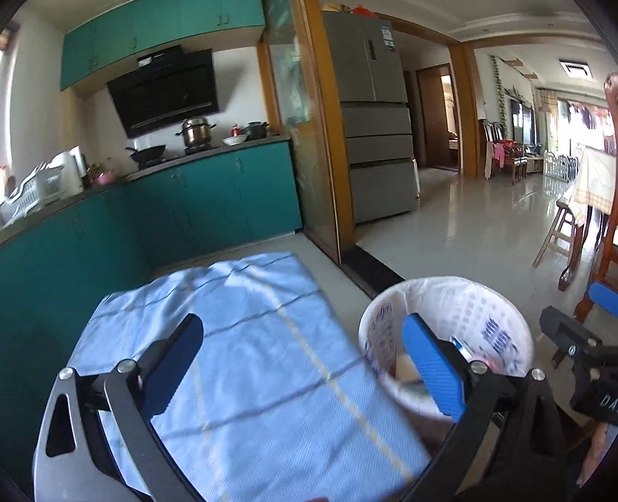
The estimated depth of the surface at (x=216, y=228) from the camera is 5.8 feet.
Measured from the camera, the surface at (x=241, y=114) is 6.4 feet away.
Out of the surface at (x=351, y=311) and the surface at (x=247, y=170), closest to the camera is the surface at (x=351, y=311).
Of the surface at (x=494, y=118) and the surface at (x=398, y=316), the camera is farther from the surface at (x=494, y=118).
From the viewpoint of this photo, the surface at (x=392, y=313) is 1.4 feet away.
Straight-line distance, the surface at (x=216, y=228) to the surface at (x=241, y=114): 3.6 feet.
